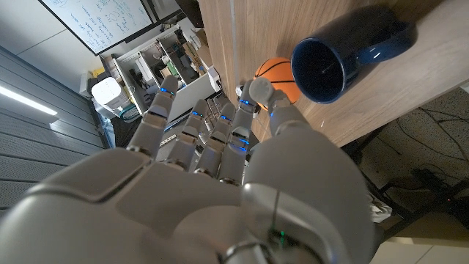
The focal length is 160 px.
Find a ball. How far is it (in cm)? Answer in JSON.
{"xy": [274, 70], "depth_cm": 34.4}
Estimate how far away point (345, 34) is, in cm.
17.8
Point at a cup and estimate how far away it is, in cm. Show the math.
Pixel: (365, 37)
Opposite edges: (332, 20), (363, 65)
Apparent size = √((363 − 332)² + (65 − 20)²) = 55 px
True size ≈ 6.5 cm
Distance from the camera = focal length × true size / apparent size = 160 × 6.5 / 55 = 18.9 cm
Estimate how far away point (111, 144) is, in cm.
231.2
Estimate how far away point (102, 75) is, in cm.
210.6
